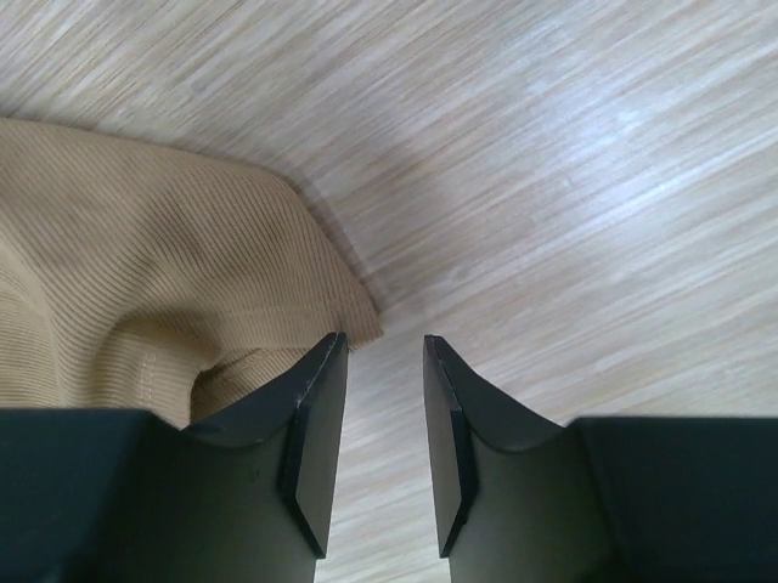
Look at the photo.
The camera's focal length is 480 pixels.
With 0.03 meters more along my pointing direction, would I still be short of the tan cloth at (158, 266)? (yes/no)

no

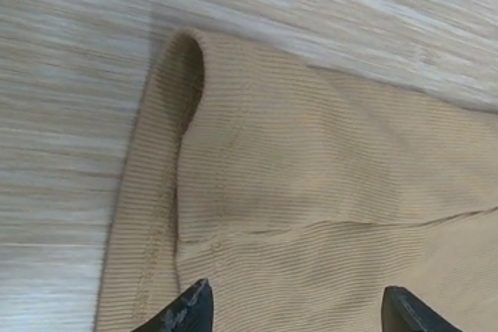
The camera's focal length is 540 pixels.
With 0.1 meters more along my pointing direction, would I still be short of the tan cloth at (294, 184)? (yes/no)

no

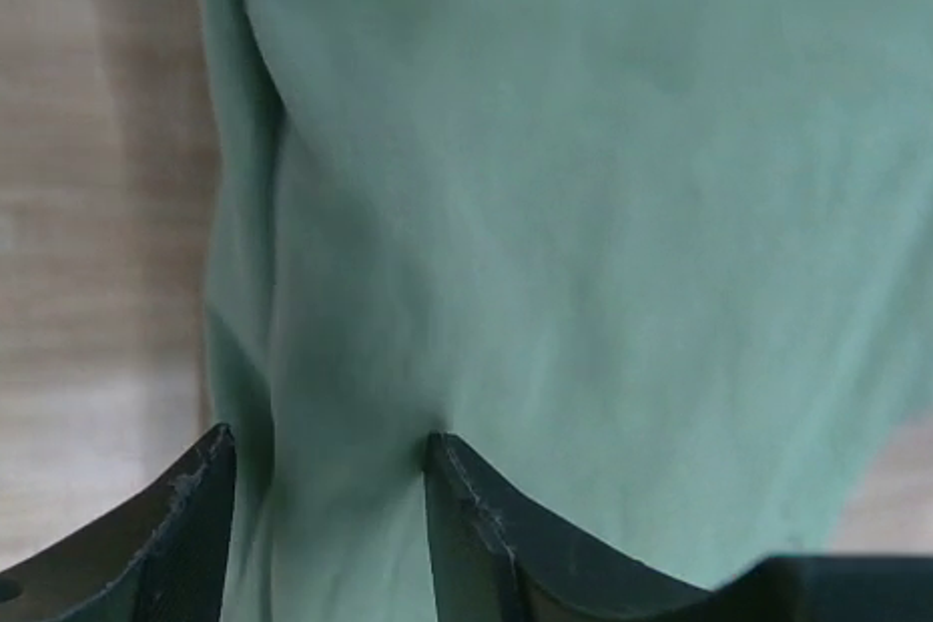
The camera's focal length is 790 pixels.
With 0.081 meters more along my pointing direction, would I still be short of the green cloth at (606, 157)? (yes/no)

no

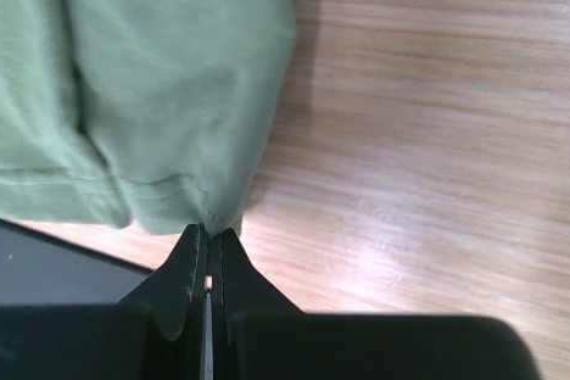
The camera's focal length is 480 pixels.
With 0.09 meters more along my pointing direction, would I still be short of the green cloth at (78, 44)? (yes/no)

no

